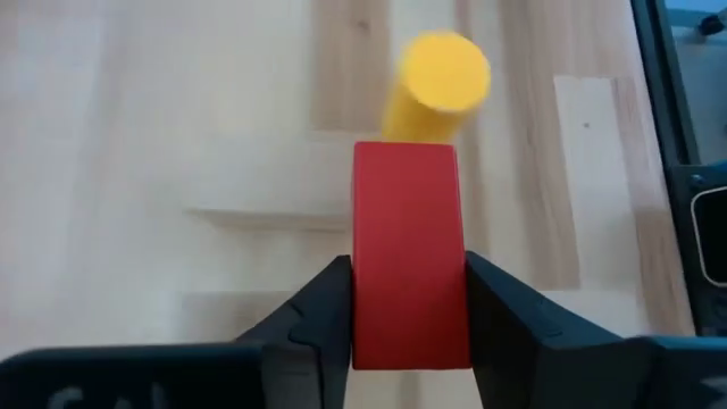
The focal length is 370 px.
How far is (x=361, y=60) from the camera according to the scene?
0.605 ft

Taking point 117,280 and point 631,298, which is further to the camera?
point 631,298

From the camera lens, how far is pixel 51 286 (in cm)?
14.7

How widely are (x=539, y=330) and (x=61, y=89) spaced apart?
8.28 inches

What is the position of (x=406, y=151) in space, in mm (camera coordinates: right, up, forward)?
(11, 16, 105)

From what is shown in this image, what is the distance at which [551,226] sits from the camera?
0.175m

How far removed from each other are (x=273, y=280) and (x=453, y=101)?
0.101 metres

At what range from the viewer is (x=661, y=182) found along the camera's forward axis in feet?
0.613

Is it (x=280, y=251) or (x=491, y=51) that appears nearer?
(x=280, y=251)

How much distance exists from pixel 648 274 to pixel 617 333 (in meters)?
0.034

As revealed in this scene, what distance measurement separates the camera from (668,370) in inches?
1.43

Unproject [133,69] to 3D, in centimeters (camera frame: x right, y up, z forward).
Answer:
(-10.9, 6.5, 17.1)

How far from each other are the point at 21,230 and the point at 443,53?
7.10 inches

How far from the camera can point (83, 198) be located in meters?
0.156

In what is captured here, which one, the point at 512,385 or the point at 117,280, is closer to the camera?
the point at 512,385

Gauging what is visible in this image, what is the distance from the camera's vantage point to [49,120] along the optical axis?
16.1cm

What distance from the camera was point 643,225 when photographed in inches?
7.09

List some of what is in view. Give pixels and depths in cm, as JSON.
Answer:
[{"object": "yellow cylinder block", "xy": [437, 83], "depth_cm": 11.7}]
